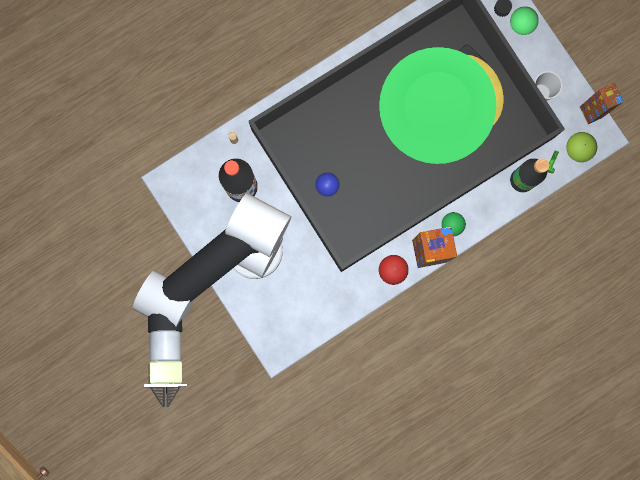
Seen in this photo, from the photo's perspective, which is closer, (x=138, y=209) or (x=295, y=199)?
(x=295, y=199)

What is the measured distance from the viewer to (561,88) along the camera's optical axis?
2537mm

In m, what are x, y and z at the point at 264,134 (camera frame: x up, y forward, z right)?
(0.251, 2.612, -0.132)

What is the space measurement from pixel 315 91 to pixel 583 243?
1.06 meters

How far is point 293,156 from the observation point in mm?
2607

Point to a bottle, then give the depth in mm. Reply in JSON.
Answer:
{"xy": [237, 179], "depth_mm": 2370}

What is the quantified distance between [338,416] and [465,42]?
3.779 feet

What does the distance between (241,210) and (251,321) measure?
363 mm

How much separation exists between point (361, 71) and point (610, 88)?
58.1cm

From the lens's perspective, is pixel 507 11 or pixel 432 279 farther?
pixel 432 279

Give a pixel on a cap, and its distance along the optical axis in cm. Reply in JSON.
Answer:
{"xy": [503, 7], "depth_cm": 261.5}

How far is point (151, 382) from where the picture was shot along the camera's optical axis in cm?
242.5

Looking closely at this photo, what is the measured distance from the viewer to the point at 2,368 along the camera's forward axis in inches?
124.73

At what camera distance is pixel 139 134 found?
322.6 centimetres

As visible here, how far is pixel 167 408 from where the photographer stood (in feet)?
10.36

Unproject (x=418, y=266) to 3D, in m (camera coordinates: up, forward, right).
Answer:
(-0.062, 2.561, 0.230)

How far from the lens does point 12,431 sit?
3.15 metres

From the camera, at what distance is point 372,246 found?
2.47 metres
